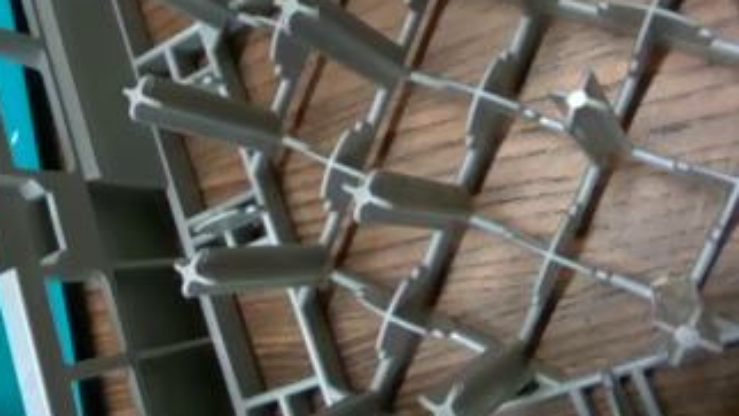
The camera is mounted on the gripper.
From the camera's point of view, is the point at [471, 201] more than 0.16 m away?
yep
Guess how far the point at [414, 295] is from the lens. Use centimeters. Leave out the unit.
24.9
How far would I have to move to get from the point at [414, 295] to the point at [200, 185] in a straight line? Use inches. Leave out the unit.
4.2
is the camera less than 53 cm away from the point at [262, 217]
yep
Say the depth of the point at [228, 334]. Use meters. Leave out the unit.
0.279
